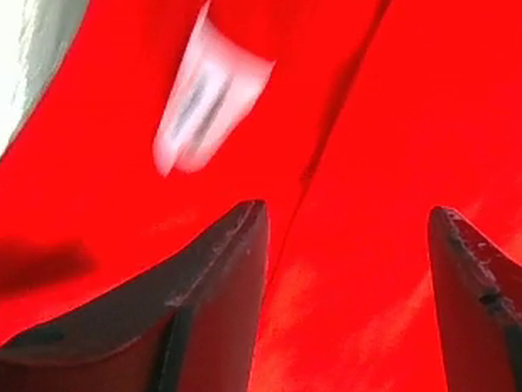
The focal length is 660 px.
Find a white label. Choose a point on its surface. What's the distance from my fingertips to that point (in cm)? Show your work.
Where the fingertips would meet: at (347, 220), depth ≈ 14.9 cm
White label: at (205, 105), depth ≈ 13.3 cm
Forward = object depth − fingertip depth = 13.3 − 14.9 = -1.6 cm
Right of the fingertips ≈ -2.8 cm
Down from the fingertips ≈ -2.5 cm
Total distance = √(forward² + right² + down²) = √((-1.6)² + (-2.8)² + (-2.5)²) = 4.1 cm
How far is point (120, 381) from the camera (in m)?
0.061
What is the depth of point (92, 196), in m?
0.163
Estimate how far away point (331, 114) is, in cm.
17.0
